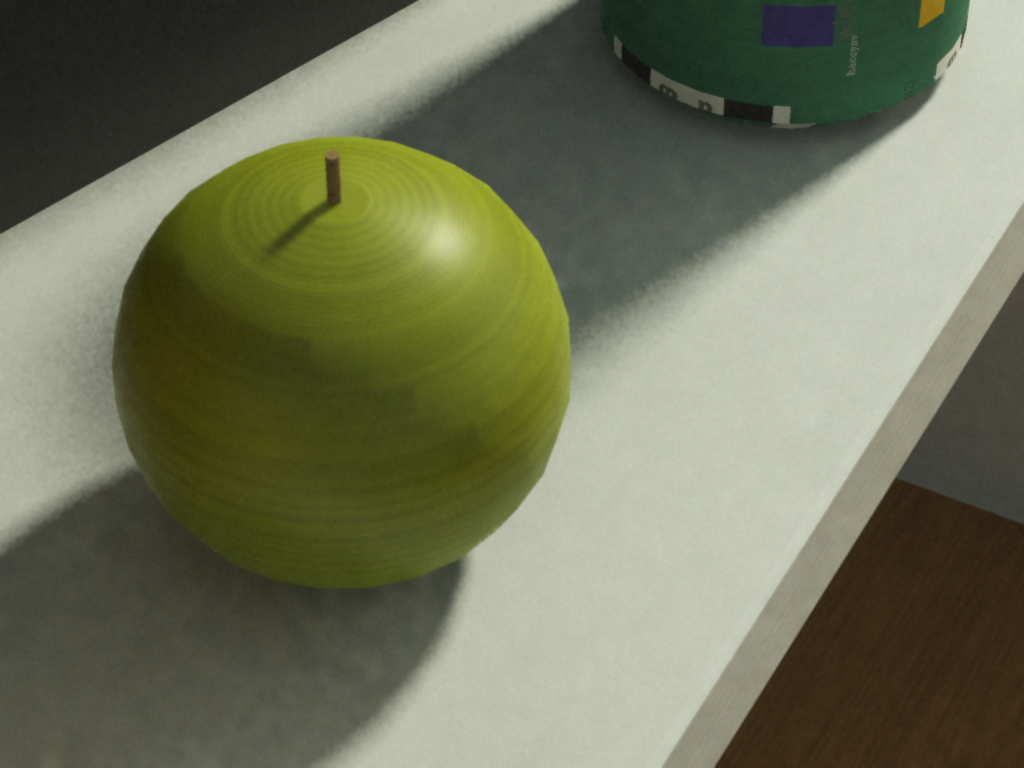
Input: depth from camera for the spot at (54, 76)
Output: around 63.2 cm
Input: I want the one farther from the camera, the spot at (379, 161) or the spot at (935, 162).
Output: the spot at (935, 162)
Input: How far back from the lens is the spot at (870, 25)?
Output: around 64.7 cm
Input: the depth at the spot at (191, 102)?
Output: around 66.7 cm
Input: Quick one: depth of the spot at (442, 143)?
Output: around 66.7 cm
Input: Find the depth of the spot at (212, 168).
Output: around 66.1 cm
